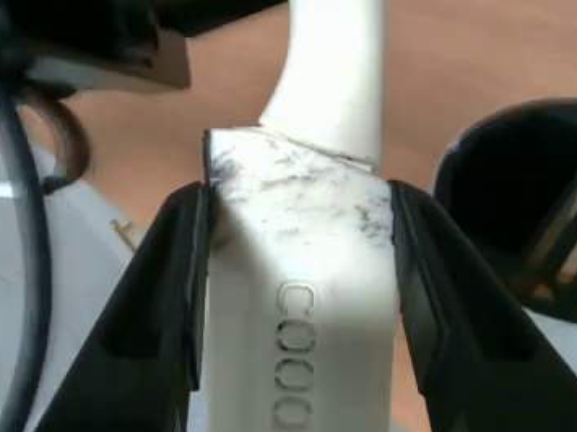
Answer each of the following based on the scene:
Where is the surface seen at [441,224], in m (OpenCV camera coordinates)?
(0.032, 0.002, 0.113)

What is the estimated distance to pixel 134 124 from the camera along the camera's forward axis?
71.8cm

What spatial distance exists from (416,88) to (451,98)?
0.142 ft

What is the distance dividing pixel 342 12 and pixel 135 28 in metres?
0.06

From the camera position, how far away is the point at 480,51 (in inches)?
25.55

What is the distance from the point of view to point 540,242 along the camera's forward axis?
0.27 meters

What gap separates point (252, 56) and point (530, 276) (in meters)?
0.59

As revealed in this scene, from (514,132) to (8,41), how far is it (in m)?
0.26

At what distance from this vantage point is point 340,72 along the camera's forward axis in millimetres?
132

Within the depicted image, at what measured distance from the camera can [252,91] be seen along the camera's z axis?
70.0cm

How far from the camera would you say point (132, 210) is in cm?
60.4

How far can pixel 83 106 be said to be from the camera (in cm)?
76.7

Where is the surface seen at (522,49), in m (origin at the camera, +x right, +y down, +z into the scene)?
(0.274, -0.196, 0.634)

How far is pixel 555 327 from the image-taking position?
22.9 centimetres

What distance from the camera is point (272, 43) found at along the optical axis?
0.76 m

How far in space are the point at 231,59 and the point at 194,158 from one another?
7.54 inches

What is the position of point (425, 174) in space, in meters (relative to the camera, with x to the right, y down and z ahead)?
(0.135, -0.042, 0.536)
